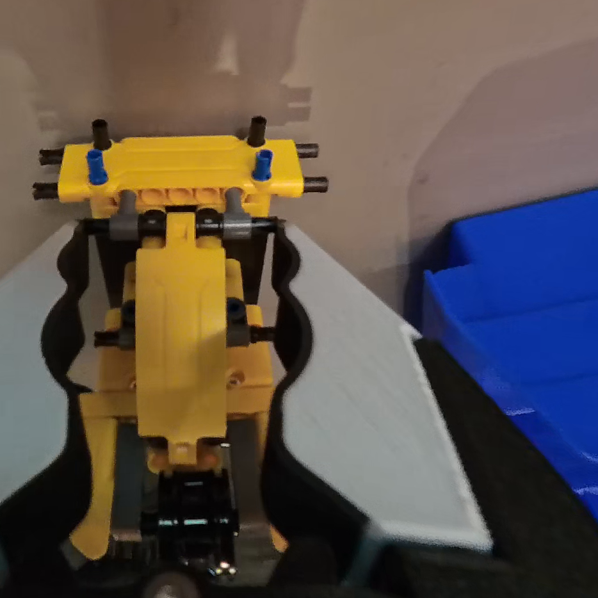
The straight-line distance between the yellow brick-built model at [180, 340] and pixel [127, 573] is 6 centimeters.
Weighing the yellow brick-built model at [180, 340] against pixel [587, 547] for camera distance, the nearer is pixel [587, 547].
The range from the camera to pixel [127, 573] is 13 centimeters.
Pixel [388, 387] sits 9 centimeters from the camera.
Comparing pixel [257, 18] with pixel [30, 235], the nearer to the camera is pixel [257, 18].
